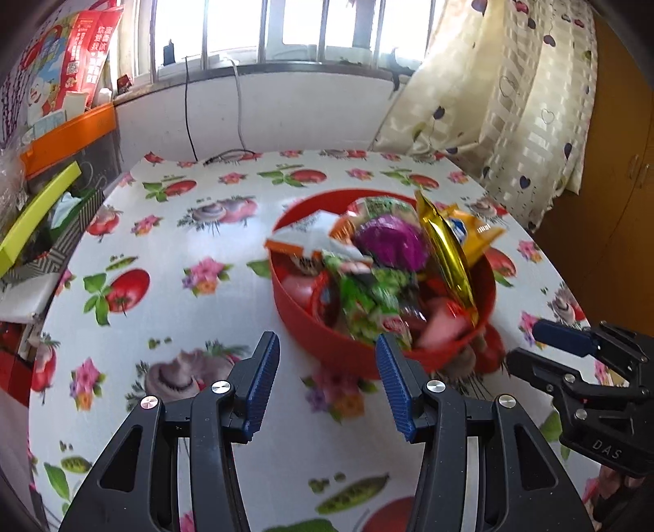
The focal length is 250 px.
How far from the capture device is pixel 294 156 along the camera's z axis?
20.00 inches

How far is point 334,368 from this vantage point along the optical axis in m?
0.192

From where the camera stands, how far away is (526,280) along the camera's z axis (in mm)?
285

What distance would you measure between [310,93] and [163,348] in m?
0.599

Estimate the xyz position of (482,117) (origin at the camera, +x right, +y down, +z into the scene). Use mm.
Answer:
(389, -391, 442)

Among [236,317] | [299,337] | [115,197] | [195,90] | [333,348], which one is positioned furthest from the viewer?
[195,90]

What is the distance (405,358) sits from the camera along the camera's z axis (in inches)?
3.71

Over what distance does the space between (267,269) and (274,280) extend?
0.286 feet

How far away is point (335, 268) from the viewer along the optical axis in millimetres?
177

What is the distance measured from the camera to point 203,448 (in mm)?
48

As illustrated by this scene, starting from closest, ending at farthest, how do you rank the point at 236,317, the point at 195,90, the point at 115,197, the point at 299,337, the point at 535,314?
the point at 299,337, the point at 236,317, the point at 535,314, the point at 115,197, the point at 195,90

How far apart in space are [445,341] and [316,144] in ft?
1.911

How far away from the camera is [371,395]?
177 millimetres

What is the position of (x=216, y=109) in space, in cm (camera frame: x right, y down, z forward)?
(-26.3, -40.1, 47.3)

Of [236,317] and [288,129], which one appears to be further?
[288,129]

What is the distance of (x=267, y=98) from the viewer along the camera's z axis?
1.584 ft

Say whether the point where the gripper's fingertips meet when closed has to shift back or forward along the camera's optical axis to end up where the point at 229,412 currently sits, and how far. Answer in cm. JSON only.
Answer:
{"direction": "back", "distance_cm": 6.3}

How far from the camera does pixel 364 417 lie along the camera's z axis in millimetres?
165

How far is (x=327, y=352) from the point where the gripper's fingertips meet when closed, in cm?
4.9

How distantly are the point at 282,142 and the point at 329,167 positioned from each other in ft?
0.646

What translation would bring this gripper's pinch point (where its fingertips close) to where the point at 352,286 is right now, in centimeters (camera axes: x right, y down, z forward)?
(1.8, -2.7, 3.4)

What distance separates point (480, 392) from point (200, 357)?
0.812 ft

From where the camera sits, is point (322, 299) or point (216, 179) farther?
point (216, 179)

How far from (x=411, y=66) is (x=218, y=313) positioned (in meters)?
0.772

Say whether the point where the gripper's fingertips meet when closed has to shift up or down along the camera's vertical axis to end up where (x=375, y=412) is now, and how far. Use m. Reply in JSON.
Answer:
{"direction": "down", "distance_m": 0.069}

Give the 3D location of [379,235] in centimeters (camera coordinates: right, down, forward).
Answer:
(4.5, -3.3, 20.4)

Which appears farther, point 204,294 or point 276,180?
point 276,180
